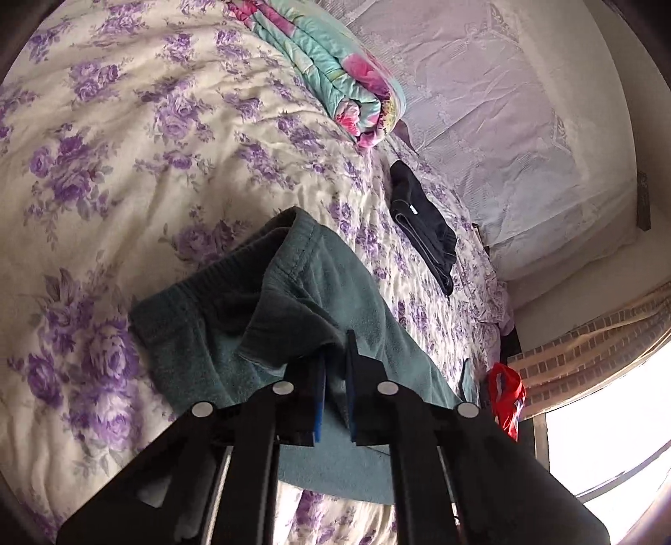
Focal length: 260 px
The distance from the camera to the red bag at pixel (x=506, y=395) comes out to 55.6 cm.
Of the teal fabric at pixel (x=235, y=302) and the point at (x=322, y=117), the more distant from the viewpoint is the point at (x=322, y=117).
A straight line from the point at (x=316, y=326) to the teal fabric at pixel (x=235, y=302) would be 4.1 cm long.
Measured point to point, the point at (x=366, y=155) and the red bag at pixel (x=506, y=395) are 71.8 cm apart.
